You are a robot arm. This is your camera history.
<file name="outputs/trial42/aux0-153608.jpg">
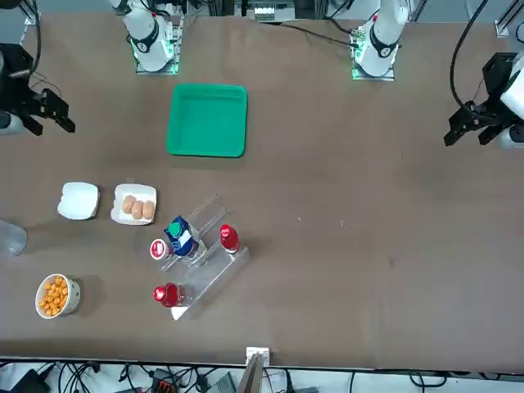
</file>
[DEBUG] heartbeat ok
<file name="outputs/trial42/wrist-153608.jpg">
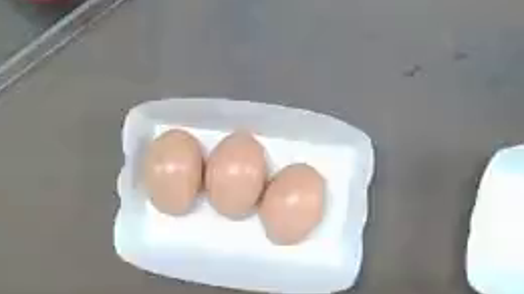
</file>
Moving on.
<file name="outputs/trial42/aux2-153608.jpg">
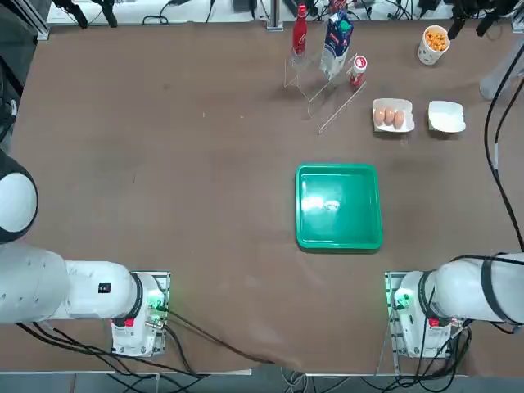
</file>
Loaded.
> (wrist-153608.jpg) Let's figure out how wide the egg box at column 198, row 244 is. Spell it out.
eighteen centimetres
